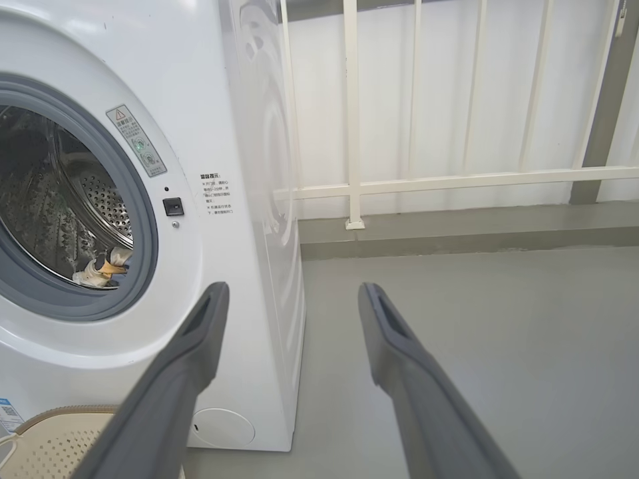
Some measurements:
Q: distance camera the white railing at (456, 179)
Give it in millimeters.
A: 1041 mm
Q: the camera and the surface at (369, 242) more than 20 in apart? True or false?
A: true
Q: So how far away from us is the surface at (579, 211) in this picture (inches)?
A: 44.2 in
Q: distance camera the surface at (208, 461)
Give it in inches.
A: 19.3 in
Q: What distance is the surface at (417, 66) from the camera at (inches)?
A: 35.5 in
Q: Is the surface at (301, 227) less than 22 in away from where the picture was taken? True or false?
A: false
